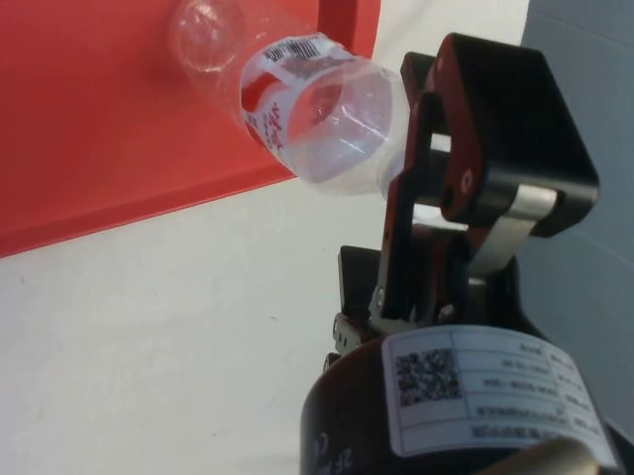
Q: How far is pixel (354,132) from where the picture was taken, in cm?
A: 28.5 centimeters
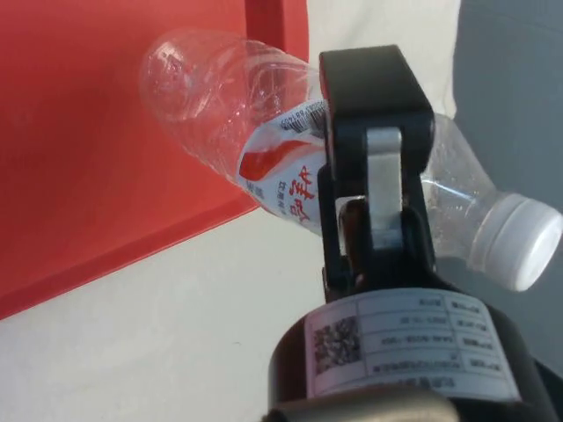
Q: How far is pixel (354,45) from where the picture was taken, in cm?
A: 45.5 centimeters
